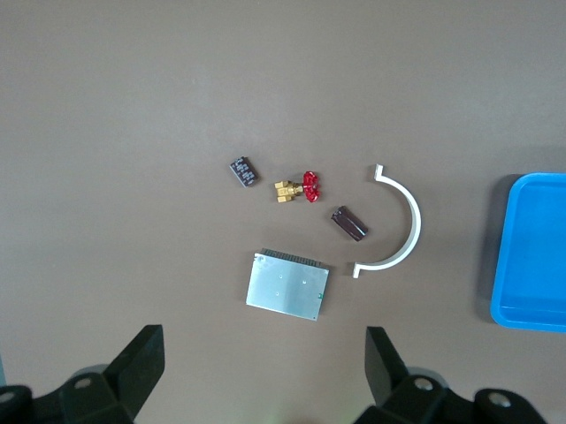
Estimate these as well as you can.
**Question:** the depth at the spot at (x=341, y=159)? Roughly is fine.
**Answer:** 58 cm.

**Question:** Out of the spot at (x=158, y=349) and the spot at (x=418, y=238), which is closer in?
**Answer:** the spot at (x=158, y=349)

**Question:** Which is further off, the spot at (x=99, y=236) or the spot at (x=414, y=397)?
**Answer:** The spot at (x=99, y=236) is farther.

**Question:** Quick sanity check: the spot at (x=106, y=295) more than 50 cm out from the camera?
**Answer:** yes

